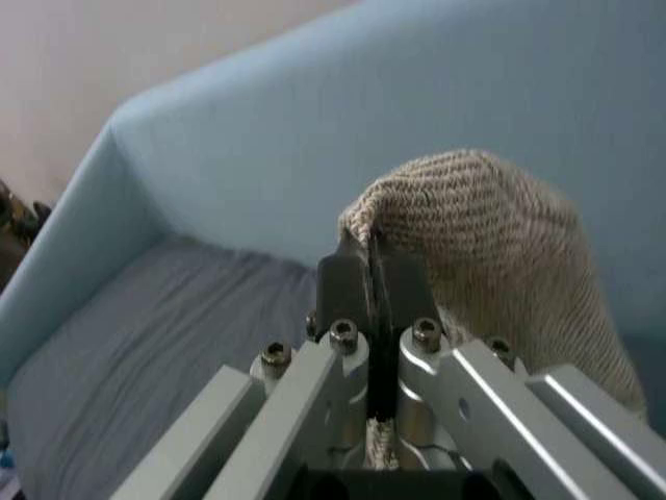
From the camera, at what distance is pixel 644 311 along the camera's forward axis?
0.425 meters

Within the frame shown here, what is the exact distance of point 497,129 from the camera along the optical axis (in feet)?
1.420

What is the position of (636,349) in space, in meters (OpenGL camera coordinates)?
(0.396, -0.094, -0.433)

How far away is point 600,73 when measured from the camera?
13.76 inches

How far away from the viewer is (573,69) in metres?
0.360

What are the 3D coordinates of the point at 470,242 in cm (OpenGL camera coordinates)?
(6.3, 0.4, -15.1)

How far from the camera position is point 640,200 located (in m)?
0.377

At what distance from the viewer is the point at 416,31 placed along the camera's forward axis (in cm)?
43.9

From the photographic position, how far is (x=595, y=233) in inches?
16.53

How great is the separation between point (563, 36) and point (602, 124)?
8.5 cm

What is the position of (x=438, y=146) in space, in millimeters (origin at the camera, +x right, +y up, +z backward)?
(158, 116, -493)

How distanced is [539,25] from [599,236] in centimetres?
21.1

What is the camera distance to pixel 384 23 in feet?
1.534

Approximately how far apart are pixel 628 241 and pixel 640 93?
13.5 cm

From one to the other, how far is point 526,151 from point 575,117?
0.059m

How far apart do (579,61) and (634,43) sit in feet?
0.140

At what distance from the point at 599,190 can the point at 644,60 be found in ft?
0.362

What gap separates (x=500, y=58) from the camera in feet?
1.296
